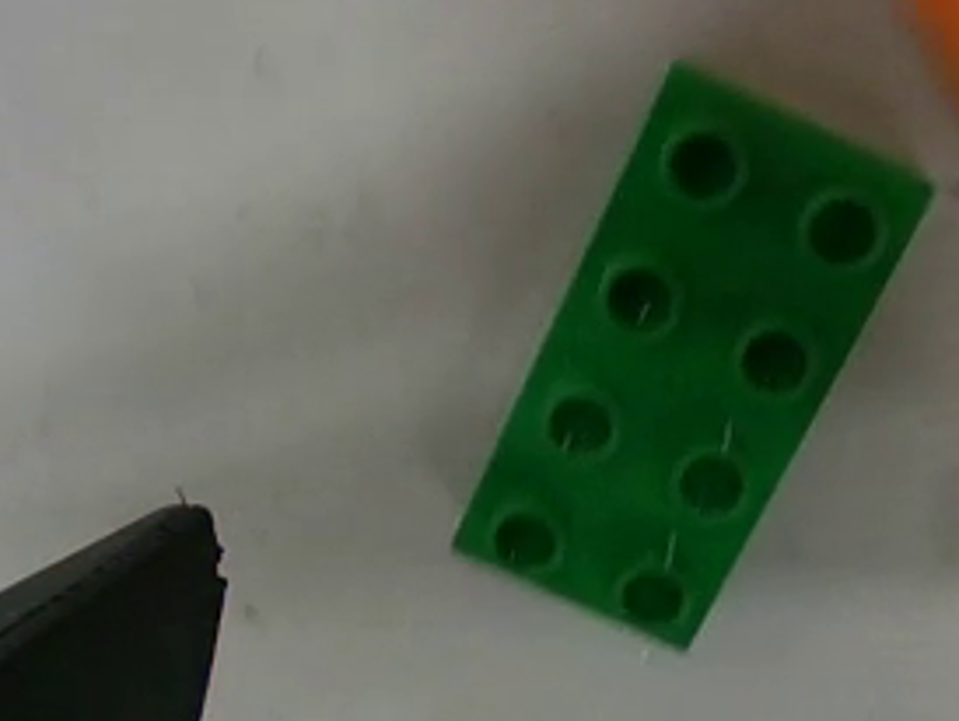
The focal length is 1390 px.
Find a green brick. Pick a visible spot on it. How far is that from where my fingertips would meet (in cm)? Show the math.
Where the fingertips would meet: at (595, 529), depth ≈ 14.9 cm
Green brick: at (750, 236), depth ≈ 15.1 cm
Forward = object depth - fingertip depth = 15.1 - 14.9 = 0.2 cm
Right of the fingertips ≈ 1.7 cm
Down from the fingertips ≈ -3.2 cm
Straight-line distance = sqrt(forward^2 + right^2 + down^2) = sqrt(0.2^2 + 1.7^2 + (-3.2)^2) = 3.6 cm
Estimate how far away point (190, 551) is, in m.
0.14
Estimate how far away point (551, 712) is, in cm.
18.2
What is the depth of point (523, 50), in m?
0.15
